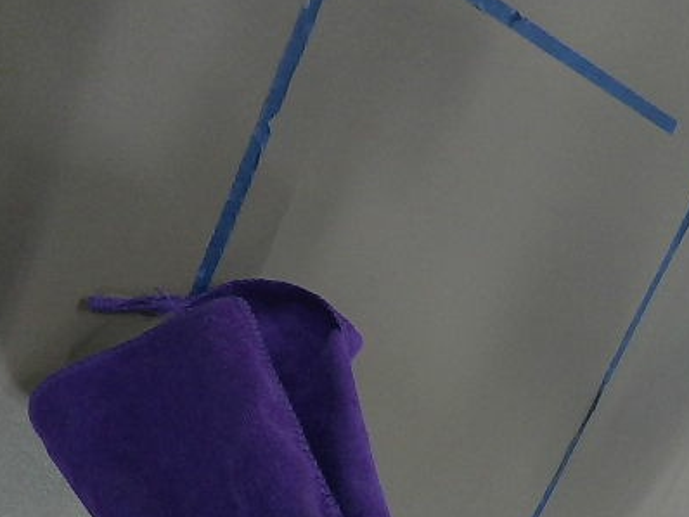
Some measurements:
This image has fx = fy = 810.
Comparing the spot at <300, 177> and the spot at <651, 192>, the more distant object is the spot at <651, 192>.
The real-world distance between the spot at <651, 192> and the spot at <300, 177> is approximately 12.3in.
In the comparison between the spot at <108, 97> and the spot at <371, 26>, the closer to the camera is the spot at <108, 97>.
The direct distance between the spot at <371, 26> and the spot at <435, 147> works out to 3.3in.
